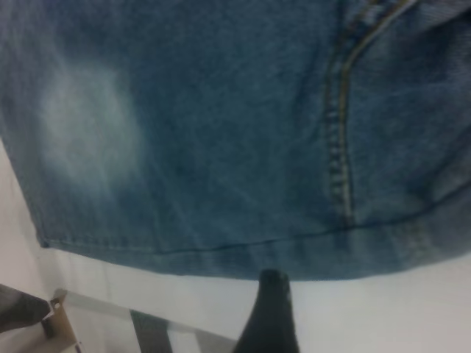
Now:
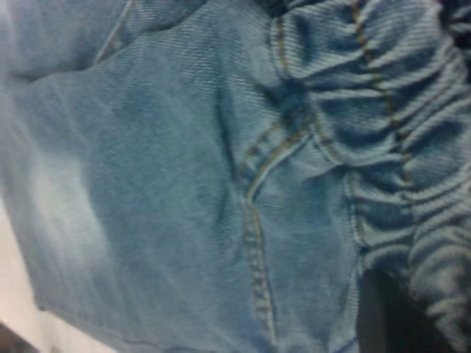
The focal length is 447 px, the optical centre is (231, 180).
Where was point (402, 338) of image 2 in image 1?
on the gripper
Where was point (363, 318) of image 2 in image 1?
on the gripper
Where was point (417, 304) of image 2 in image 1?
on the gripper
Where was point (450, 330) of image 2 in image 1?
on the gripper
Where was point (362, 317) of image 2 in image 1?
on the gripper
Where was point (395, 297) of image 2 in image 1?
on the gripper
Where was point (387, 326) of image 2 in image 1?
on the gripper
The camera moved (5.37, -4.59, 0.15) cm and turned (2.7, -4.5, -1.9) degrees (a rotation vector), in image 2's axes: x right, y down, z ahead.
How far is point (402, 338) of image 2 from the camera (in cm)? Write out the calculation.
In image 1: it moves with the camera, so can't triangulate
Depth by eye ≈ 9.1 cm
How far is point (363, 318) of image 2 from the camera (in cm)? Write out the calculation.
In image 1: it moves with the camera, so can't triangulate
Depth by eye ≈ 12.3 cm
